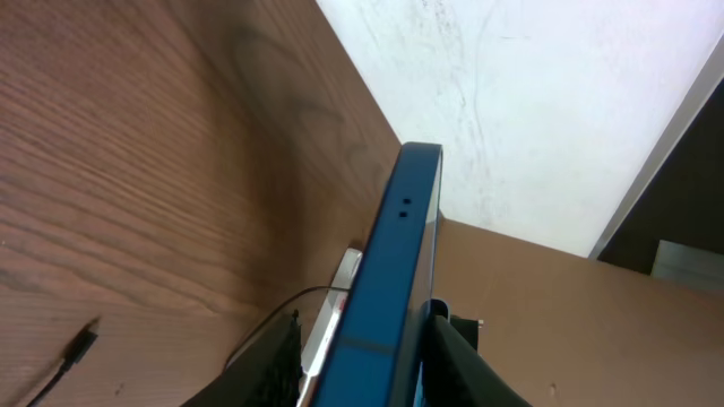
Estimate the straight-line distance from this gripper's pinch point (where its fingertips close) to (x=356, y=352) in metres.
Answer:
0.018

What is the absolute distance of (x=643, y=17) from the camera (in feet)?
0.899

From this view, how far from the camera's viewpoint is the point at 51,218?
250 mm

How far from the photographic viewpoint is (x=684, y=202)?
1.924ft

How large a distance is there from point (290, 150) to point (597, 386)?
78.4 cm

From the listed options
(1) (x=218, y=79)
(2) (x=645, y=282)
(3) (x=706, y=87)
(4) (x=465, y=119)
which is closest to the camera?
(1) (x=218, y=79)

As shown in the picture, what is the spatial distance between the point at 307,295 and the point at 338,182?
0.582ft

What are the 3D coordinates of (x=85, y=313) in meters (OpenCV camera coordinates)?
(-0.219, 0.086, 0.285)

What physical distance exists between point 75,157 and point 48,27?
3.21 inches

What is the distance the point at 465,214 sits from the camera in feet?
3.063

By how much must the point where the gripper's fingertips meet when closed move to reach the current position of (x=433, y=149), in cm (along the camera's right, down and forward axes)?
(2.5, -5.2, 3.2)

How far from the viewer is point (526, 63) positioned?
0.368 metres

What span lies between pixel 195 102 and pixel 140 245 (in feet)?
0.431

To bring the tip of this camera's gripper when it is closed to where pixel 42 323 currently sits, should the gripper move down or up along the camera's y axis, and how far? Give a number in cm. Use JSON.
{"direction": "down", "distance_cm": 5.3}

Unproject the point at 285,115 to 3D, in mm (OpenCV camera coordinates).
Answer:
(-90, -100, 416)

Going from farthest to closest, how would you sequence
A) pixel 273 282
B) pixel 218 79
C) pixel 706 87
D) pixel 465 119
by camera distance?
1. pixel 465 119
2. pixel 273 282
3. pixel 706 87
4. pixel 218 79

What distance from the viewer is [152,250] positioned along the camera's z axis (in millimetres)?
319

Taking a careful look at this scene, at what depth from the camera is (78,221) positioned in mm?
264

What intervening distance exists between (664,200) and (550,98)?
0.368 meters

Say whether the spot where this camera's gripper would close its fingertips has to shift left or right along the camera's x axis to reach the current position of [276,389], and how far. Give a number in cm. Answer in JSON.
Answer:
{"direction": "left", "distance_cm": 1.7}

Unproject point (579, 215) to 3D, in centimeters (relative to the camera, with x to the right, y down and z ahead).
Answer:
(38.3, 2.0, 65.1)

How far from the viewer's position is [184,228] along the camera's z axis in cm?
34.2

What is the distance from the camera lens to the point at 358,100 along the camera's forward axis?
53.2 centimetres

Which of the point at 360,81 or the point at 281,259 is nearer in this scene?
the point at 281,259

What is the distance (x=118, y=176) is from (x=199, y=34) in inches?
5.28

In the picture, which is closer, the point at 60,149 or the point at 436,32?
the point at 60,149
